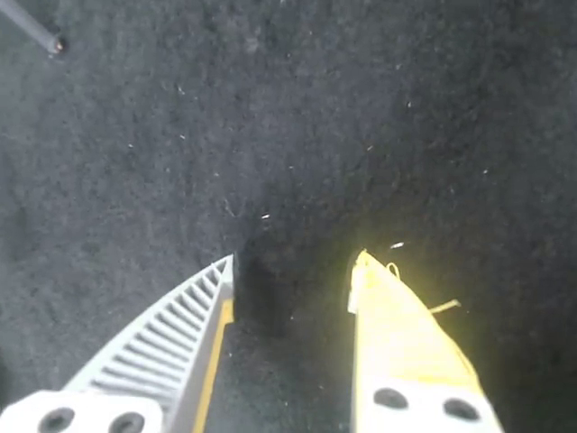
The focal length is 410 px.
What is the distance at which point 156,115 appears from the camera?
0.400 ft

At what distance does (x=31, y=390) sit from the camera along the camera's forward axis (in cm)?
13.3

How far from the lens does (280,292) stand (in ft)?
0.412

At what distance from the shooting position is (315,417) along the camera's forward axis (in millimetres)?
128

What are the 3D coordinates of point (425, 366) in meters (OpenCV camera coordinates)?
(0.029, 0.031, 0.081)

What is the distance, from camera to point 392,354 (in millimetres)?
85

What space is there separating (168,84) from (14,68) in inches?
1.80

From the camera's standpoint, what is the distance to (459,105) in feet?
0.391

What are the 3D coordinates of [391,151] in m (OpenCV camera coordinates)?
(0.033, -0.017, 0.121)

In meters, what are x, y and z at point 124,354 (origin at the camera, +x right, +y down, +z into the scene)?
(-0.032, 0.030, 0.086)

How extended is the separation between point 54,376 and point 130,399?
79mm

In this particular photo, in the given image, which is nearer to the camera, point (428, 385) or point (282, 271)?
point (428, 385)

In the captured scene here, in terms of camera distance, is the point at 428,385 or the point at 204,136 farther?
the point at 204,136

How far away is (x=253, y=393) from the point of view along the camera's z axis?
128 millimetres

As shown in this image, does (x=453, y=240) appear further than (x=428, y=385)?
Yes

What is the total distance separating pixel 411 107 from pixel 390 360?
0.072m

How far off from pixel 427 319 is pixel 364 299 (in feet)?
0.050

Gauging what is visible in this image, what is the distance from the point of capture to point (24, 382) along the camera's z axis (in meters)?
0.133

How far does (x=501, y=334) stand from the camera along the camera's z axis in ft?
0.406

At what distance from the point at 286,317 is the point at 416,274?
0.042 m

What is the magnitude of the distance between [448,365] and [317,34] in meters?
0.092
